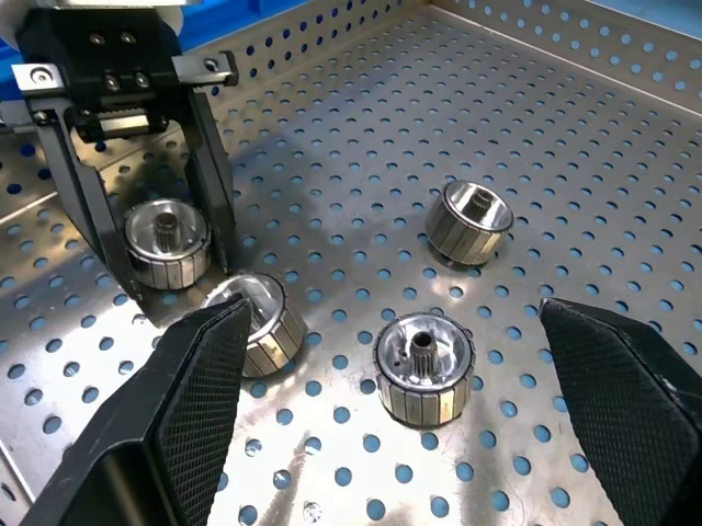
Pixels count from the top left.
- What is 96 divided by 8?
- 96 divided by 8 is 12.
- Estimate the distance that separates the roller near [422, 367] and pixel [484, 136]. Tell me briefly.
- I'd say 16.7 cm.
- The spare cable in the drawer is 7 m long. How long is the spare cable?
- The spare cable is 7 m long.
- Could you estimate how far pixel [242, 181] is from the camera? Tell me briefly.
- Close to 23.4 cm.
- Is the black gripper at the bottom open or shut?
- Wide open
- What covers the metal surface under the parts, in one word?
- Holes
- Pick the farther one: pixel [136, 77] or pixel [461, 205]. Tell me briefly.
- It's pixel [461, 205].
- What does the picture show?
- Several shiny metal cylindrical parts sit on a perforated metal surface, with black gripper fingers at the bottom and another gripper at the upper left.
